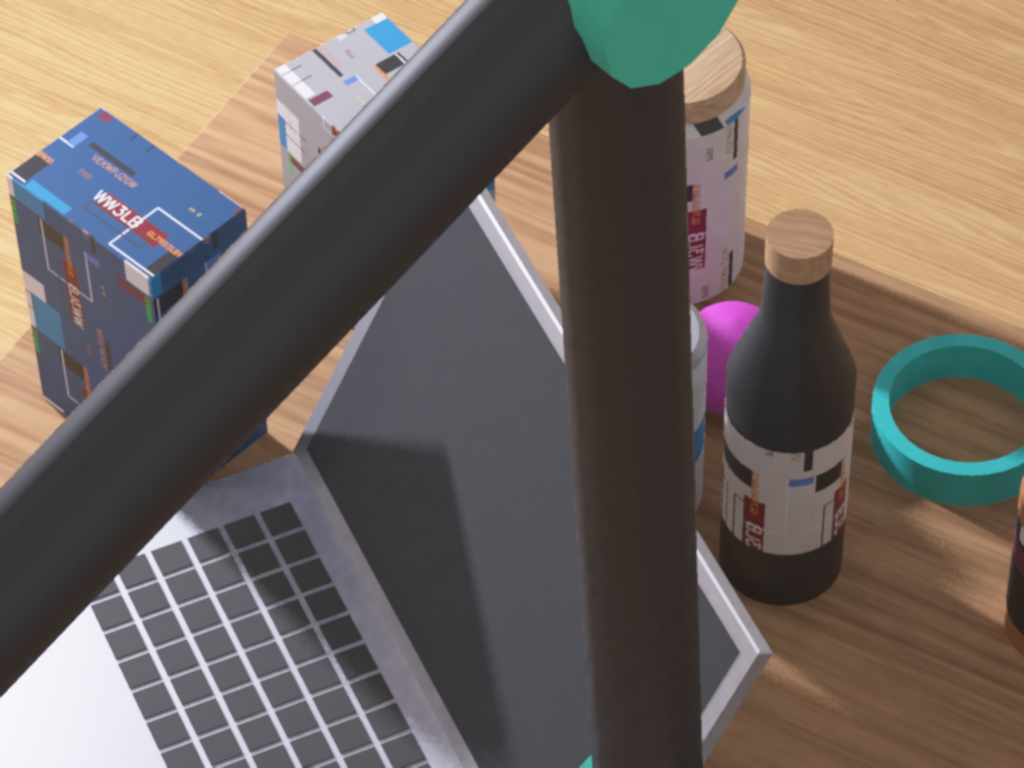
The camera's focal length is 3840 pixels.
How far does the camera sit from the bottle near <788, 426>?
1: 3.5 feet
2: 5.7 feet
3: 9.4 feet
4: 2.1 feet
2
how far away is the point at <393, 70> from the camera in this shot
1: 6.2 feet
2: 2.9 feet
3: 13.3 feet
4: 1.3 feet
1
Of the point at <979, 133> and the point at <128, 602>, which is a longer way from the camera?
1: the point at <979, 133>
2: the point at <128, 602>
1
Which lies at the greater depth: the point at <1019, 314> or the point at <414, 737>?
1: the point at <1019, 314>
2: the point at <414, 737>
1
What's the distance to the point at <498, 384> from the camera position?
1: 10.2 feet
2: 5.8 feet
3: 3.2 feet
2
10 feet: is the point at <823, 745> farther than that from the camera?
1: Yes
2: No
2
